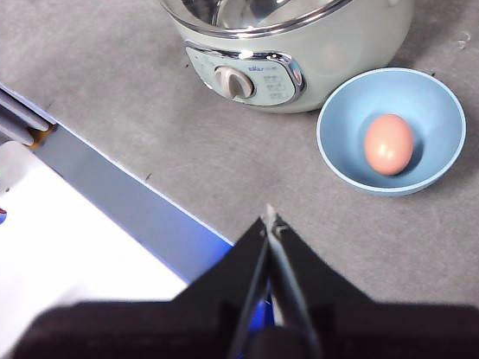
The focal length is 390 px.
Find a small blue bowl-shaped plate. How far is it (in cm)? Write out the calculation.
Position in the image: (430, 109)
Edge pixels: (345, 83), (439, 177)
Span in the image = √((439 - 345)² + (177 - 83)²) = 133 px
Actual span ≈ 11.9 cm
Distance from the camera = focal length × actual span / span in the image = 390 × 11.9 / 133 = 34.9 cm
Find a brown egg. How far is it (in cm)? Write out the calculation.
Position in the image: (389, 143)
Edge pixels: (388, 114), (388, 175)
Span in the image = 175 - 114 = 61 px
Actual span ≈ 5.6 cm
Distance from the camera = focal length × actual span / span in the image = 390 × 5.6 / 61 = 35.8 cm
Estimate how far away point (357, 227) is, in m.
0.354
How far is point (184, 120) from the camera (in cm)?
46.9
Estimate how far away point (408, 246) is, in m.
0.334
